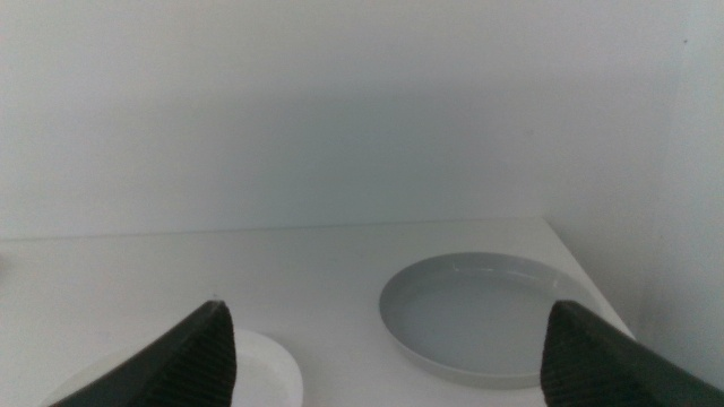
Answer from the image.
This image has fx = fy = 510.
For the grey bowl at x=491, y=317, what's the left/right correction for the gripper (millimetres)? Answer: right: 111
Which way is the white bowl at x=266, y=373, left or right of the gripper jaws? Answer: left
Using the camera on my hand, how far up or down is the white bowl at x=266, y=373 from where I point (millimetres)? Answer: down: 188
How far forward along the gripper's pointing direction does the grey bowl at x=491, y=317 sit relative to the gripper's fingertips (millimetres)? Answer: 302
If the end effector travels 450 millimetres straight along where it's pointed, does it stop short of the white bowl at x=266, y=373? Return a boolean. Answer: false
